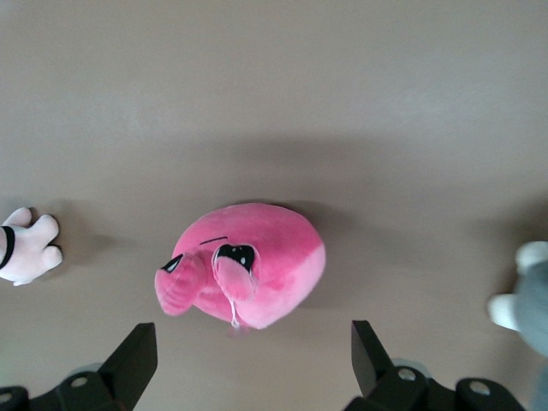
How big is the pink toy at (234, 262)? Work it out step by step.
Real span ~ 17.0 cm
Endpoints: (174, 250), (318, 279)
Apparent span = sqrt((318 - 174)**2 + (279 - 250)**2) = 147 px
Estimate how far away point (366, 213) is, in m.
0.42
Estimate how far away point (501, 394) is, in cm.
9.2
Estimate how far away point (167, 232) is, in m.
0.52
